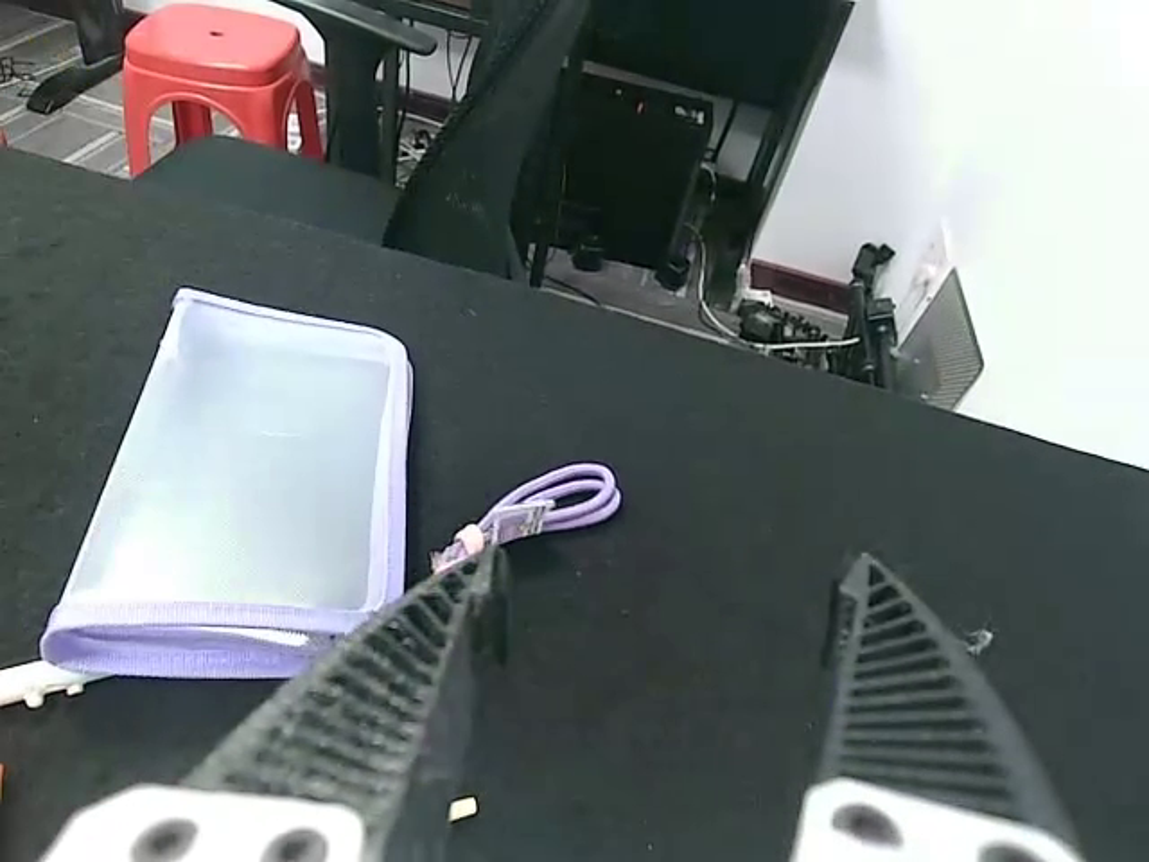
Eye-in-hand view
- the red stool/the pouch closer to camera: pouch
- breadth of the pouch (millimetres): 137
